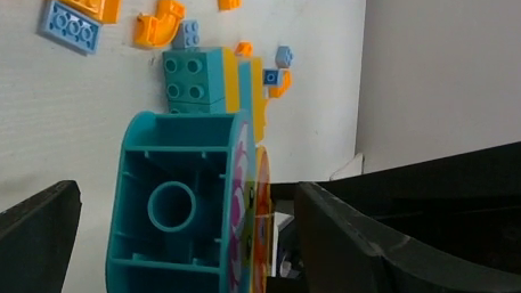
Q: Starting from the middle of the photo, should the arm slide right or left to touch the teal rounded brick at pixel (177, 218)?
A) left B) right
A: A) left
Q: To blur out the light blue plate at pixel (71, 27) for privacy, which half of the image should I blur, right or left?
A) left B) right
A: A) left
